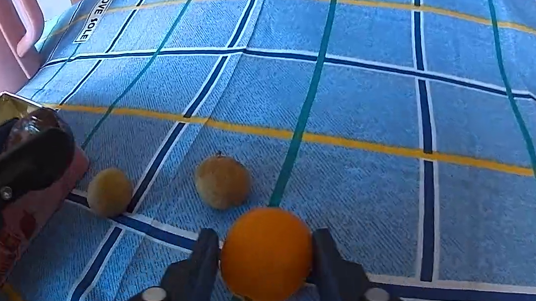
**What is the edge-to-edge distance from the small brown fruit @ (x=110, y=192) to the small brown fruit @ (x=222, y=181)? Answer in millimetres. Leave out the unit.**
40

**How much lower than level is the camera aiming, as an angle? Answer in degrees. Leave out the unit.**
47

